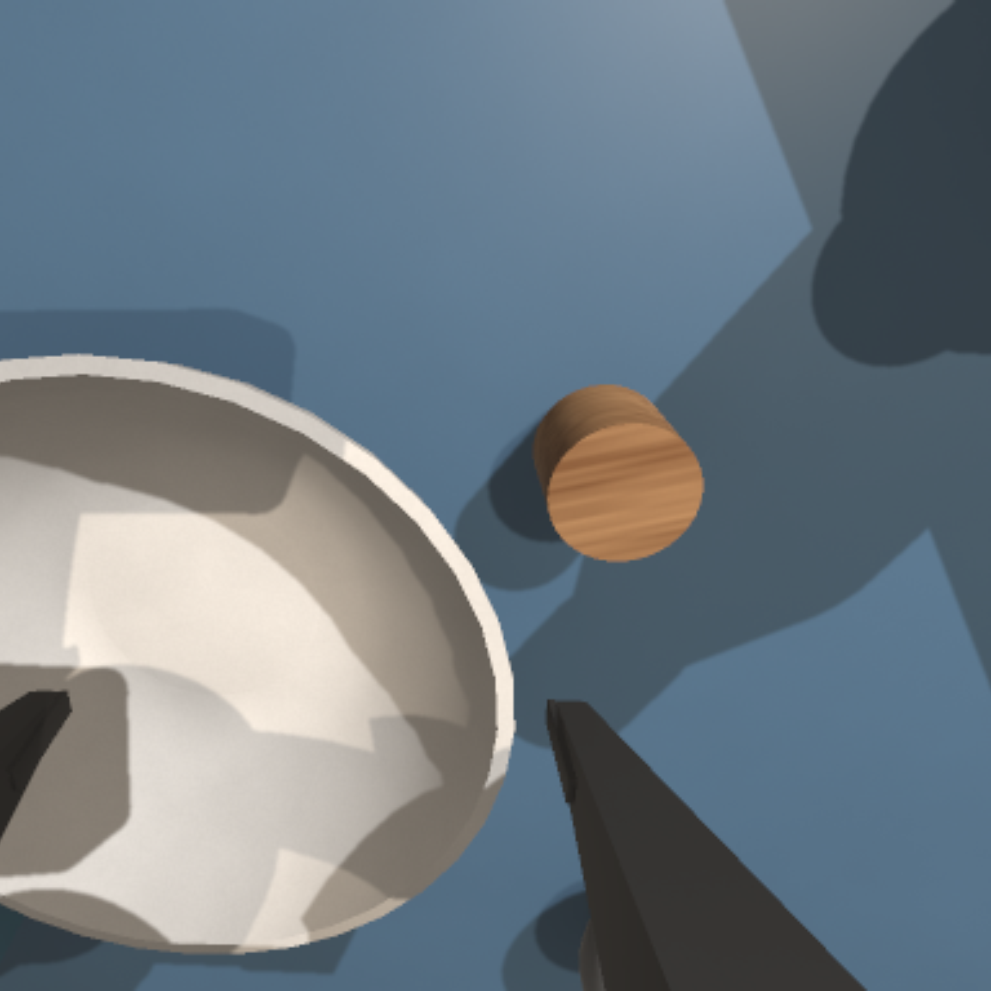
my fingertips and the bowl at (179, 641): how far apart?
[a] 6.6 cm
[b] 9.4 cm
[c] 4.7 cm
c
I'm teleoperating. How do I nudge the gripper in its own frame to get to the cylinder at (615, 473)?
[a] 5.6 cm to the right, then 4.6 cm down, then 0.7 cm forward
[b] 5.6 cm to the right, then 4.6 cm up, then 0.7 cm forward
[c] 5.6 cm to the left, then 4.6 cm up, then 0.7 cm forward
[d] 5.6 cm to the left, then 4.6 cm down, then 0.7 cm forward
b
Is the robot's tool lined up with pixel (132, 179), allowing 4 cm of error?
[a] No
[b] Yes
a
How much space is there between your fingertips and pixel (899, 86)?
[a] 49.6 cm
[b] 15.0 cm
[c] 27.2 cm
[d] 8.2 cm
b
